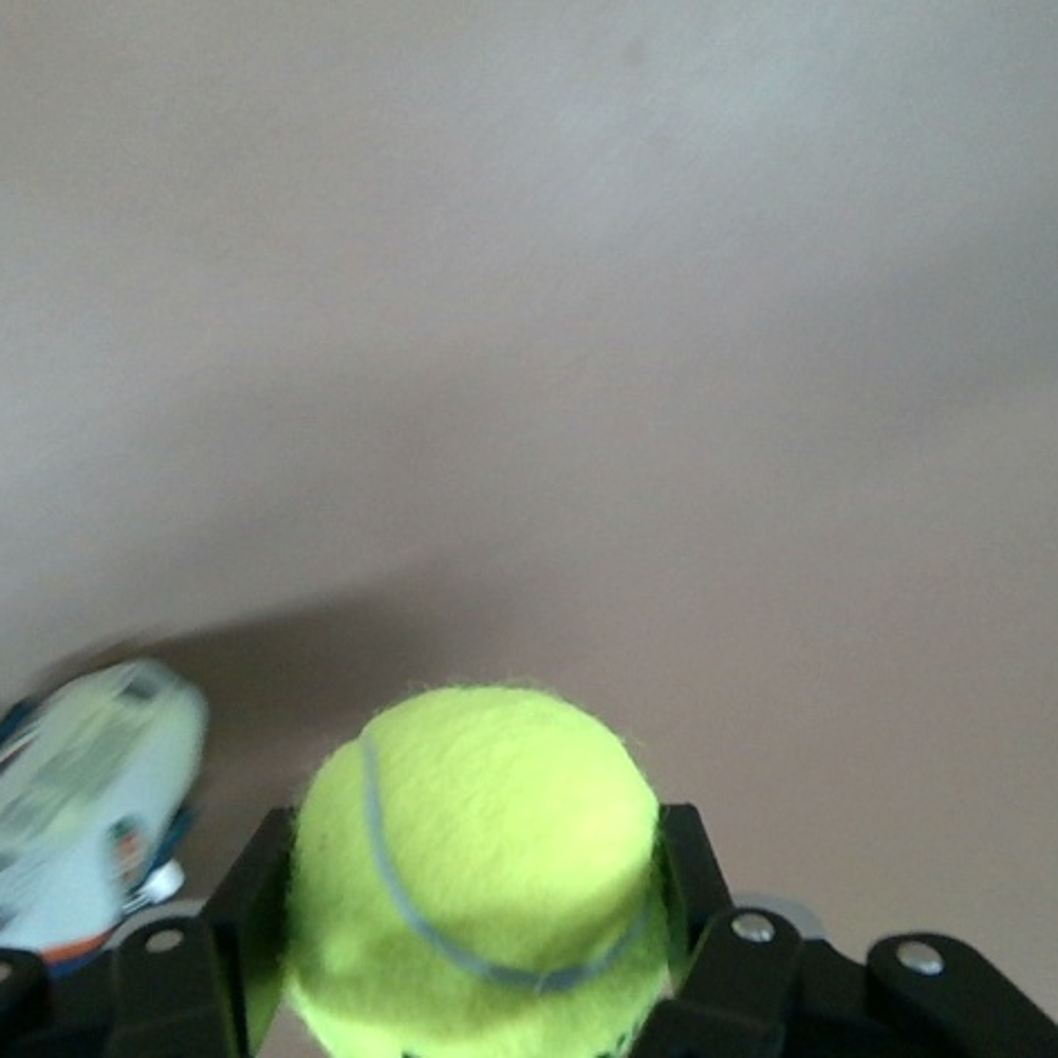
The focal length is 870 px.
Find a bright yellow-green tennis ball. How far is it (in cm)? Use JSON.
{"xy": [476, 906], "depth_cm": 12.0}
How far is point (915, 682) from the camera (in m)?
0.461
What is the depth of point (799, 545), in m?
0.432
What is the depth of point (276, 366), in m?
0.388
